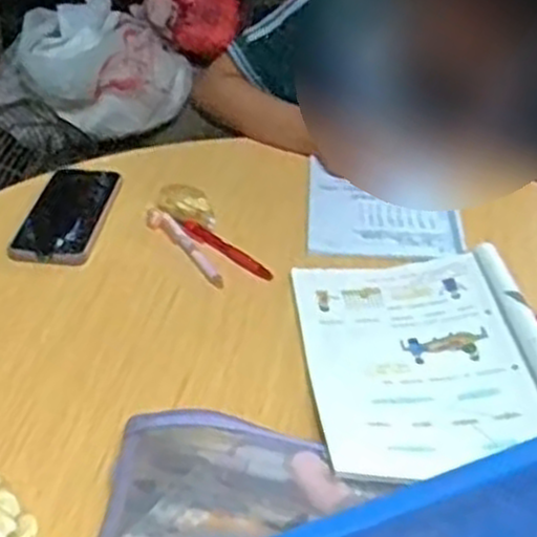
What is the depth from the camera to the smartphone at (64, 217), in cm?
86.8
